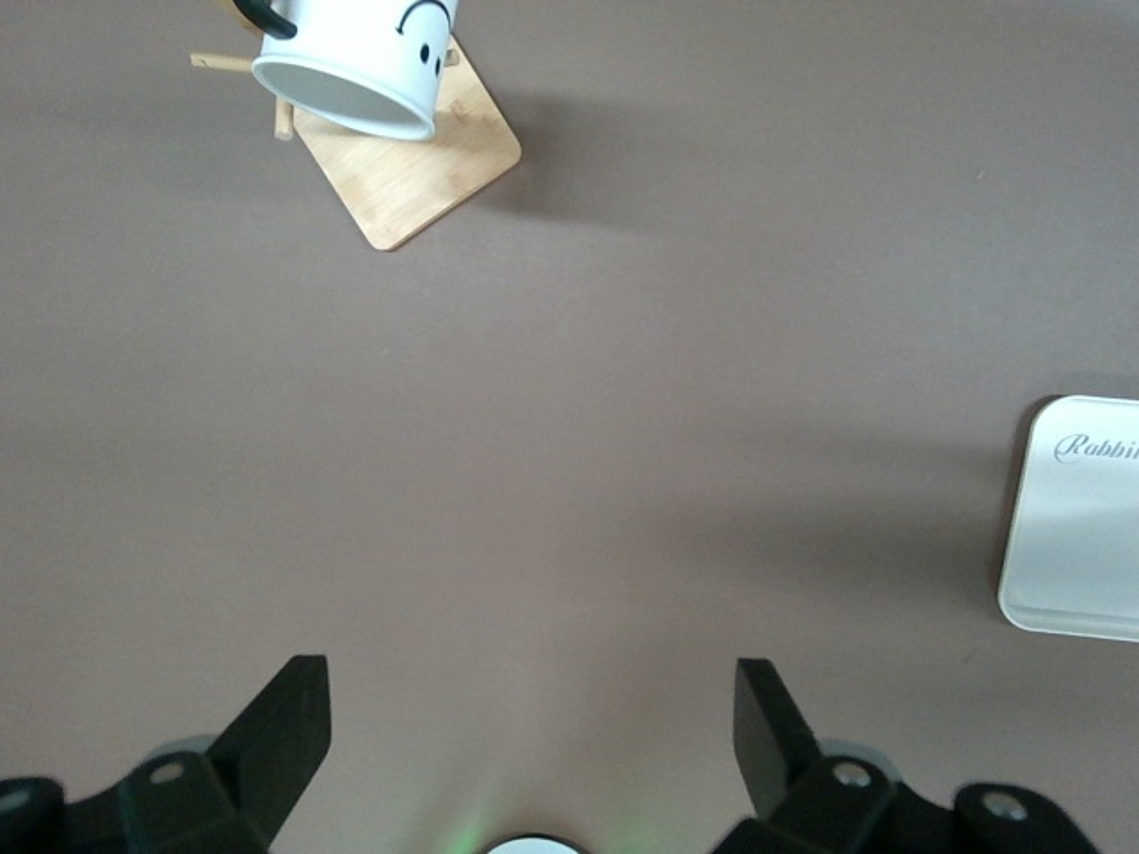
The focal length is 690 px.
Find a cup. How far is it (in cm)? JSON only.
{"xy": [358, 63], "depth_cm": 32.4}
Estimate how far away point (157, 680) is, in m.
0.72
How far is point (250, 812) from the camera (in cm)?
12.2
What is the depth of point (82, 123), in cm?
63.4
